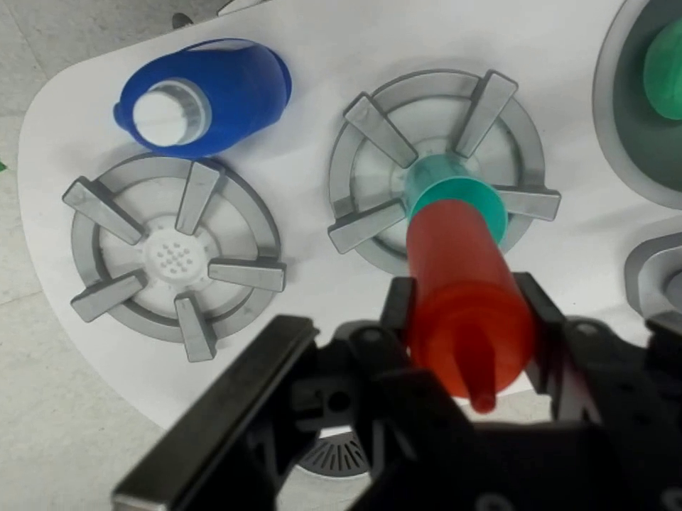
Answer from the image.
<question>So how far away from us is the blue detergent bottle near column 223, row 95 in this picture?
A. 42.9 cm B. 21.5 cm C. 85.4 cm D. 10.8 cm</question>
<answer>B.</answer>
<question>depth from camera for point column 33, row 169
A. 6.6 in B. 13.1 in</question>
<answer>B.</answer>
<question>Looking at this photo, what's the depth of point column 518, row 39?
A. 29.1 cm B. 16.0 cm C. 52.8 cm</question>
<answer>A.</answer>
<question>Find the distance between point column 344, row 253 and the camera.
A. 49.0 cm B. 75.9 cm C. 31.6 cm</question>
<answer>C.</answer>
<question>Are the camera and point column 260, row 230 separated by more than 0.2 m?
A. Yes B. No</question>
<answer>A.</answer>
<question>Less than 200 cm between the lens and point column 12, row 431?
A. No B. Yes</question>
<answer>B.</answer>
